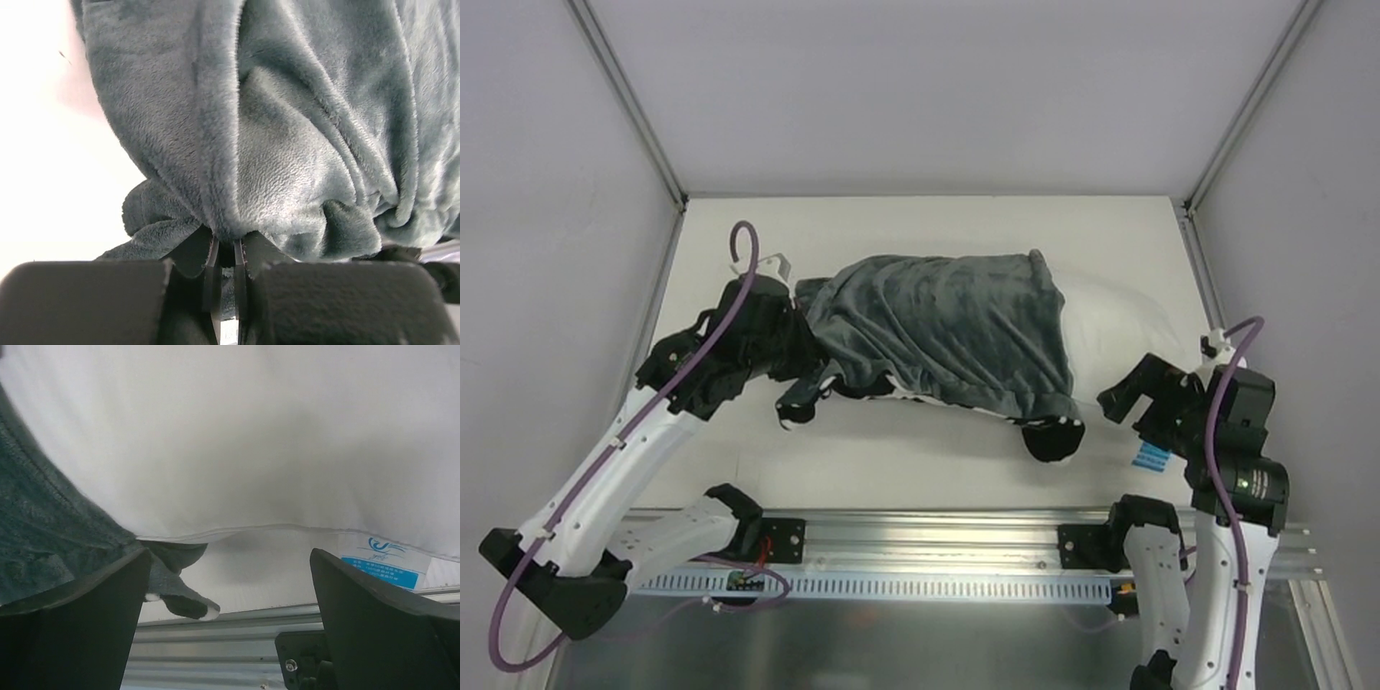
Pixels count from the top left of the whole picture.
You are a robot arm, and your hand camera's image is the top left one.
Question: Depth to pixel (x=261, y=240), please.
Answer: approximately 0.093 m

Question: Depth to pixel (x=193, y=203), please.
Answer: approximately 0.108 m

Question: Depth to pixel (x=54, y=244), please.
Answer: approximately 0.320 m

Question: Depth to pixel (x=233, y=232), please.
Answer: approximately 0.101 m

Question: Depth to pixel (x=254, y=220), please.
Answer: approximately 0.105 m

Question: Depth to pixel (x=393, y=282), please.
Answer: approximately 0.031 m

